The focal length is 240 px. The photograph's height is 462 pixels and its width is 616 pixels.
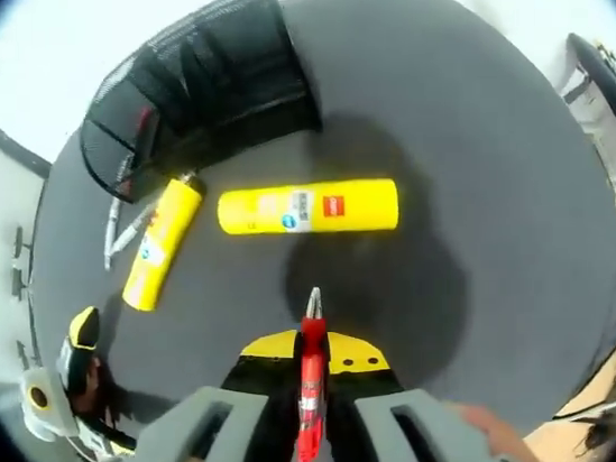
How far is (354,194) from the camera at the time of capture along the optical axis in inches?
5.26

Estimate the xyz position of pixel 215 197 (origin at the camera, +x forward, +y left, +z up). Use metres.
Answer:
(0.175, 0.072, 0.025)

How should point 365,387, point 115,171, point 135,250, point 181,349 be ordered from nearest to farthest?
point 365,387 < point 181,349 < point 135,250 < point 115,171

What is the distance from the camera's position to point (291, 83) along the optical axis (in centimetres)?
18.8

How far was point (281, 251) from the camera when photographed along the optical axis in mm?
153

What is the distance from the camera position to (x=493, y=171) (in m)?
0.132

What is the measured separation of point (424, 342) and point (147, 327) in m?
0.217

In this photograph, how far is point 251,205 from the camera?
143mm

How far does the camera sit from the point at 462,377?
0.348ft

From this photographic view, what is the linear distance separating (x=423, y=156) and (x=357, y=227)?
0.073 meters

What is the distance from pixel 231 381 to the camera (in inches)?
2.49

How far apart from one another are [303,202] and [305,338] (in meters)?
0.075

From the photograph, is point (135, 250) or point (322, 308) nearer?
point (322, 308)

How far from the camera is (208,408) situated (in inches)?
1.86

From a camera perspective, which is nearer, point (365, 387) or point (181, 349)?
point (365, 387)

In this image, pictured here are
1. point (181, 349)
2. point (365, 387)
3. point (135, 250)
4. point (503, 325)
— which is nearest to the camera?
point (365, 387)

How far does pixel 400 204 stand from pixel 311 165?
0.219 feet

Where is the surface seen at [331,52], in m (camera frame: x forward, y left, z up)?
(0.192, -0.023, 0.183)

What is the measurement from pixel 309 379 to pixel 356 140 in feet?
0.508

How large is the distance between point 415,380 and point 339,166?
151 millimetres

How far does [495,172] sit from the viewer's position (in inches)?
5.18

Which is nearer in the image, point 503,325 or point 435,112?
point 503,325

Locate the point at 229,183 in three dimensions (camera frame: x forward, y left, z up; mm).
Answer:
(175, 61, 37)
